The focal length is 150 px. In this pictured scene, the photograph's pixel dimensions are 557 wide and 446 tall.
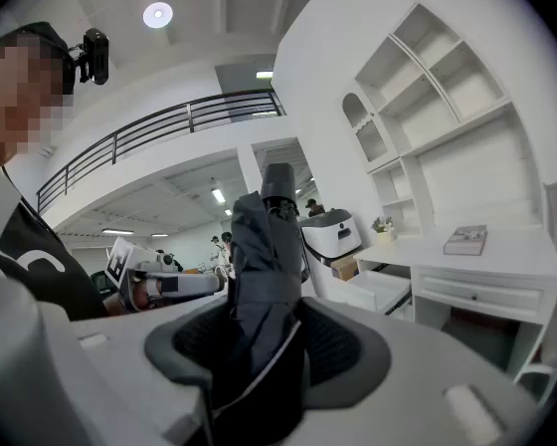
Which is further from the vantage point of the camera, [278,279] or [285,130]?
[285,130]

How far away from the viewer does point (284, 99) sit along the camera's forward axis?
2.25 m

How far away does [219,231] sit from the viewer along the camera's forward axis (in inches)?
196.09

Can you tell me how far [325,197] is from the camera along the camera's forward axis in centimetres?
215.8

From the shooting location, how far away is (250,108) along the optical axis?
2454 mm

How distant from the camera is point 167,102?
2041 millimetres

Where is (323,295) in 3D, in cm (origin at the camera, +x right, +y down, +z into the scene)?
(46.2, 72.4, 140.9)

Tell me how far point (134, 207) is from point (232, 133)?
3.10m

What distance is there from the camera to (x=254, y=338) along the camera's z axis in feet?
0.28

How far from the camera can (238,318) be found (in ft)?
0.29

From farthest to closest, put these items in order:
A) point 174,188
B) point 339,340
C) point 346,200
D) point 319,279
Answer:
point 174,188 > point 346,200 > point 319,279 > point 339,340

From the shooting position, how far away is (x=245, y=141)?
211.3cm

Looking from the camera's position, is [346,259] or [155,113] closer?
[346,259]

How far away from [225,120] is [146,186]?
6.639 ft

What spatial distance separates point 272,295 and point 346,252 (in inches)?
57.28

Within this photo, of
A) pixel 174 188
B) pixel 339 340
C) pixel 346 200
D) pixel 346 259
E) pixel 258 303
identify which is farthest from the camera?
pixel 174 188

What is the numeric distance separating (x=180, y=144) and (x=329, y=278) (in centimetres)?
267.2

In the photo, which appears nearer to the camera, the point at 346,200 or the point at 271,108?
the point at 346,200

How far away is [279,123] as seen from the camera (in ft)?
7.59

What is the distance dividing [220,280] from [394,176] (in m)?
1.46

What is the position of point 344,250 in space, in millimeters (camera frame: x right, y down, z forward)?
(633, 260, 1373)

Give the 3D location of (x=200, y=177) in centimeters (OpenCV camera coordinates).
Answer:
(-170.8, -100.5, 297.1)

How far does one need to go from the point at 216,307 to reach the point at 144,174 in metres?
2.67
